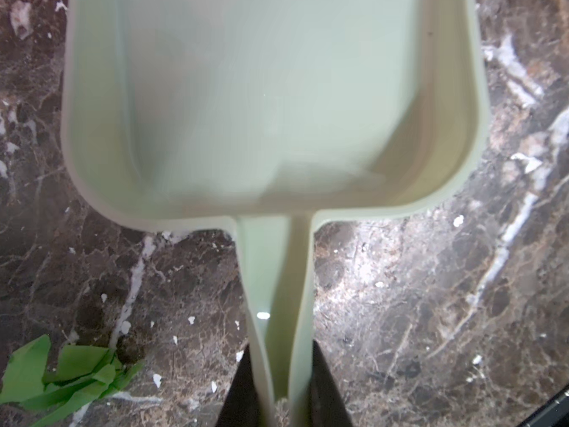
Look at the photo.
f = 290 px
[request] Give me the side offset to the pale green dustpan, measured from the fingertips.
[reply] right 0.7 in
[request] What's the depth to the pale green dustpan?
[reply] about 4.2 in
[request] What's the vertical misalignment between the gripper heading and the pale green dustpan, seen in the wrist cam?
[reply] up 3.2 in
